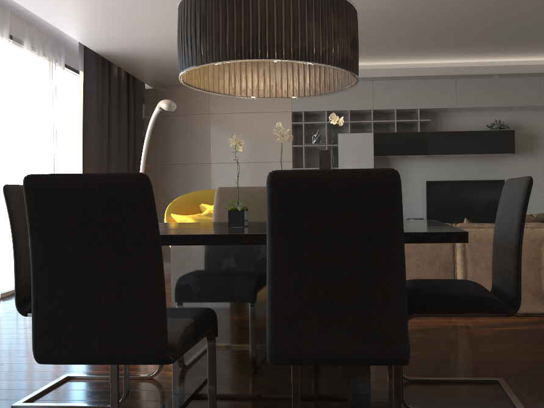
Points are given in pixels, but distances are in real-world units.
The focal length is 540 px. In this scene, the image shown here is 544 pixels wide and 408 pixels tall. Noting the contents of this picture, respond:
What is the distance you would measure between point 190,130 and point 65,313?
20.8ft

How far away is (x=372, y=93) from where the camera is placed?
729 cm

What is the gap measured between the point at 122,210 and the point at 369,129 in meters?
6.44

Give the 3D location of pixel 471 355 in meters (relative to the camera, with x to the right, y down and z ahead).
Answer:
(1.10, 0.84, 2.89)

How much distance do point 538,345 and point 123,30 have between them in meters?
4.49

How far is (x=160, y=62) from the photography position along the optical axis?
21.3ft

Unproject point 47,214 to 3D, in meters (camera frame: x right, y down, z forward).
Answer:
(-0.63, 0.03, 1.63)

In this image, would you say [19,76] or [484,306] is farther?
[19,76]

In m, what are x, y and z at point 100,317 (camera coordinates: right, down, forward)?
(-0.49, 0.33, 1.64)

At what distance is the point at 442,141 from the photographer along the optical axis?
23.4 ft

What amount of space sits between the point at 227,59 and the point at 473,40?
4.79m

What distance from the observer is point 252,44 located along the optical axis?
6.76ft

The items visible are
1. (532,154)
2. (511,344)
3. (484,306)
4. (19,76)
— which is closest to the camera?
(484,306)

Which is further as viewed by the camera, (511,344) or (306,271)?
(511,344)

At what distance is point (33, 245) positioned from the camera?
1.66 m

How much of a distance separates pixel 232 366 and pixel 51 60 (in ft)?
16.0

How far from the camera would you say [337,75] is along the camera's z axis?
2326 mm

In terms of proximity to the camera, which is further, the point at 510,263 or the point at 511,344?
the point at 511,344

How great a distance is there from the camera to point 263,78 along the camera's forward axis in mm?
2411

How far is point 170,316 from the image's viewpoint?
190 cm

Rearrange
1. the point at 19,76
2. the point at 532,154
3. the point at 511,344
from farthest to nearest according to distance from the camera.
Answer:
the point at 532,154, the point at 19,76, the point at 511,344

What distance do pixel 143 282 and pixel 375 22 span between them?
15.0ft

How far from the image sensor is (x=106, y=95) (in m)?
6.71
